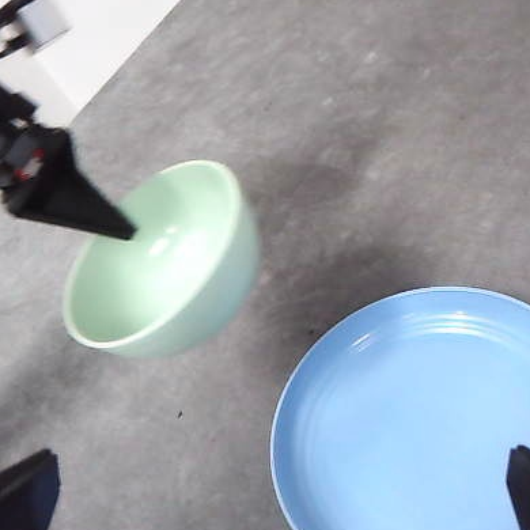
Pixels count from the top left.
Which way should the camera pan to bring the blue plate at [402, 413] to the middle of the frame: left or right?
right
Does moving the green bowl at [158, 291] to the image centre require increasing its x-coordinate?
yes
